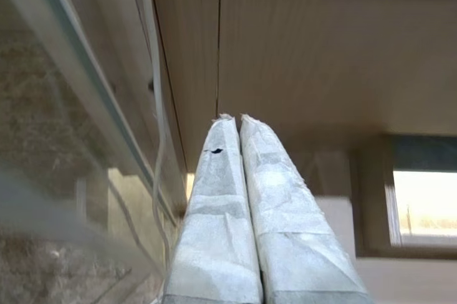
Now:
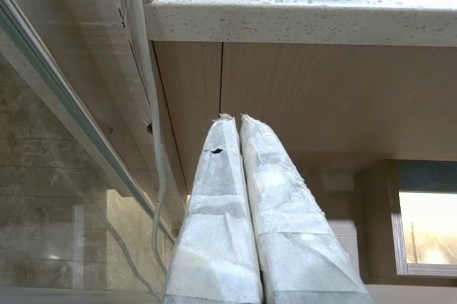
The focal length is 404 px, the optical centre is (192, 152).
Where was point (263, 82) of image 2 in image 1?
[258, 40]
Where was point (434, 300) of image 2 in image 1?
[428, 274]
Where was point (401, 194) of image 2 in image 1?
[396, 173]
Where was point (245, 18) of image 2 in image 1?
out of view
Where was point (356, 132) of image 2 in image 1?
[349, 98]
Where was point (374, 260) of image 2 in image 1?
[369, 234]
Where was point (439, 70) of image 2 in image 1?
[425, 25]
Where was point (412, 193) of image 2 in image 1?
[406, 172]
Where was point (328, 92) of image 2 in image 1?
[321, 51]
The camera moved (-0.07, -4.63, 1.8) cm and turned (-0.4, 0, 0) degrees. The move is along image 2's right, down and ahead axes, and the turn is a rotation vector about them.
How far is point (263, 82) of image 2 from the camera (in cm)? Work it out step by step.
Same point in image 1: (258, 40)
Lens distortion: small
With the camera's turn undone = (258, 40) rotated by (0.4, 0, 0) degrees = (258, 37)
Disparity in y = 37 - 82 = -45 px
Pixels from centre = 37 - 152 = -115 px
Depth = (focal length * move down - pixels from centre * move ahead) / disparity = (404 * (-4.63) - (-115) * 1.8) / (-45) = (-1870.52 - (-207)) / (-45) = -1663.52 / (-45) = 37.0 cm
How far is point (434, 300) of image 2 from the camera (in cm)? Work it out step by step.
Same point in image 1: (428, 274)
Lens distortion: too large to triangulate
Depth: about 71.8 cm
